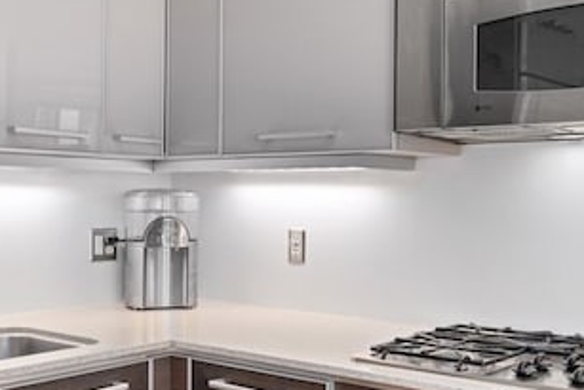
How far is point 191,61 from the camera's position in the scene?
2521mm

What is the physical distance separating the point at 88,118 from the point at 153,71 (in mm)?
303

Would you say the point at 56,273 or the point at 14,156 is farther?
the point at 56,273

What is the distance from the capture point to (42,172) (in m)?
2.59

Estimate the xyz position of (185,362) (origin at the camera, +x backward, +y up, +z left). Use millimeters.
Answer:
(-2125, -429, 273)

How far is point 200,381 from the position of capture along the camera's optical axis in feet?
6.87

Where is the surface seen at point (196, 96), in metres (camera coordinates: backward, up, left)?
(-2.50, 0.30, 0.29)

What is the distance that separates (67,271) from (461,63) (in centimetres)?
145

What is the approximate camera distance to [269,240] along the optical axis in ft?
8.97

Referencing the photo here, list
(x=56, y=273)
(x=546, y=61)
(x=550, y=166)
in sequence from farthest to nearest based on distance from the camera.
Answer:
(x=56, y=273)
(x=550, y=166)
(x=546, y=61)

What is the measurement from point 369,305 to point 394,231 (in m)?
0.24

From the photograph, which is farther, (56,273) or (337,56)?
(56,273)

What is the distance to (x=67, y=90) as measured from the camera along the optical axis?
7.52 ft

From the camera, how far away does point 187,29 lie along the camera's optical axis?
254 cm

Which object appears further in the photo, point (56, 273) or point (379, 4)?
point (56, 273)

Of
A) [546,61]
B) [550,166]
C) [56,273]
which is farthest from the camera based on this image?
[56,273]

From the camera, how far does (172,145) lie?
2.57 metres

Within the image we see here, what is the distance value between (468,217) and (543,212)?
0.69 ft

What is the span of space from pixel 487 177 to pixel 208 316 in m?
0.93

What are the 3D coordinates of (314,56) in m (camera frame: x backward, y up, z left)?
(-2.24, 0.37, -0.06)

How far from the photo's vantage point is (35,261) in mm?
2580

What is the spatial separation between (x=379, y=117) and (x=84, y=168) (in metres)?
0.87

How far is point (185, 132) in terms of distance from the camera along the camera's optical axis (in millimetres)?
2531
